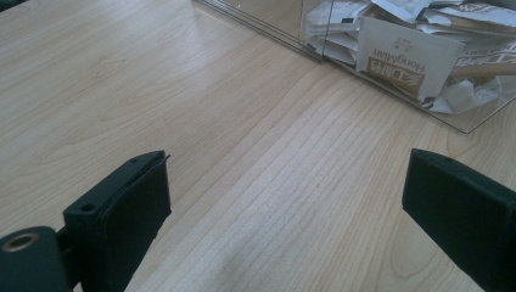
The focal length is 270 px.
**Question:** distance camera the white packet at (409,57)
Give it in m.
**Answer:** 0.189 m.

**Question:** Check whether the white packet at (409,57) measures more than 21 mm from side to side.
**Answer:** Yes.

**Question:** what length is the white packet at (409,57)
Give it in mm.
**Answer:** 66 mm.

